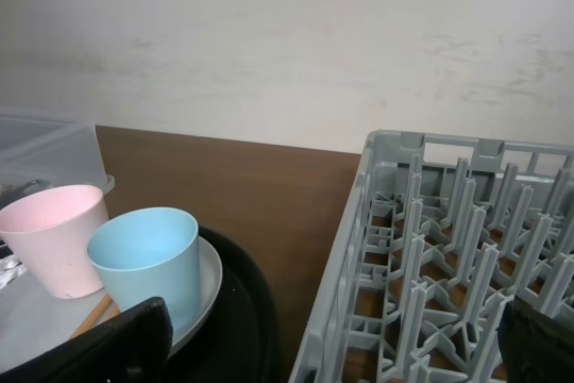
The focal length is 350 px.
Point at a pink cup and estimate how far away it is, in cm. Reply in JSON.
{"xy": [55, 230], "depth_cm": 26.6}
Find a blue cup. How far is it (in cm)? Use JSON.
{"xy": [142, 246], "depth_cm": 28.9}
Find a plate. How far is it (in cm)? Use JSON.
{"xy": [209, 259], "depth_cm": 33.9}
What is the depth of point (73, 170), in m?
0.444
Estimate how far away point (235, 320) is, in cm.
29.6
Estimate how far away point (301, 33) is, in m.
0.563
